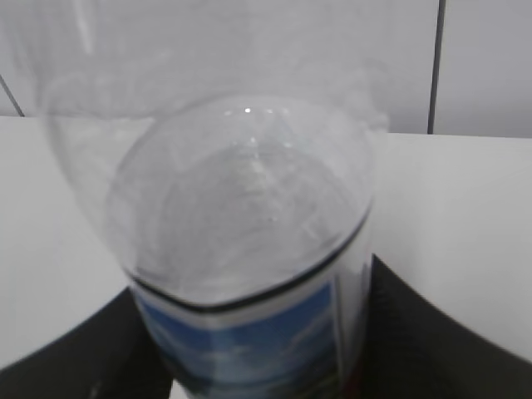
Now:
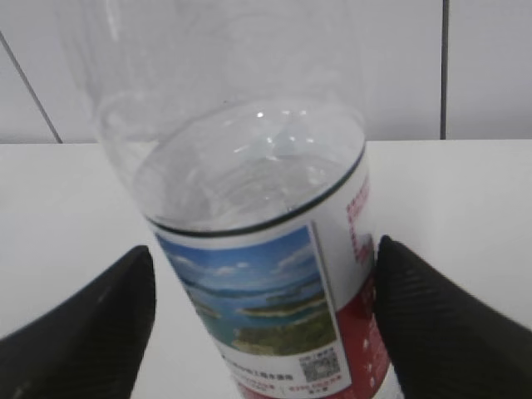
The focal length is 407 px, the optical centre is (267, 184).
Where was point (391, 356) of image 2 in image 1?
on the gripper
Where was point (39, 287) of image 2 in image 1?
out of view
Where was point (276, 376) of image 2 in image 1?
out of view
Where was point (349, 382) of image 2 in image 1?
out of view
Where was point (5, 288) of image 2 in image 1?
out of view
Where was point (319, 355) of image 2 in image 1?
out of view
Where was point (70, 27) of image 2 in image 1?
out of view
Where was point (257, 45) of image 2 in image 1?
[240, 27]
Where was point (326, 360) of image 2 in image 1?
out of view
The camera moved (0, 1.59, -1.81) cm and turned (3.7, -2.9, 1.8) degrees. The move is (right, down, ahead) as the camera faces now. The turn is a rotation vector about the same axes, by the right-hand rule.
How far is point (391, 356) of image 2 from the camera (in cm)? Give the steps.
In image 1: it moves with the camera, so can't triangulate
Depth: about 10.8 cm
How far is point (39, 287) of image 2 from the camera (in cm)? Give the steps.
In image 1: out of view, so can't triangulate
Depth: about 28.2 cm
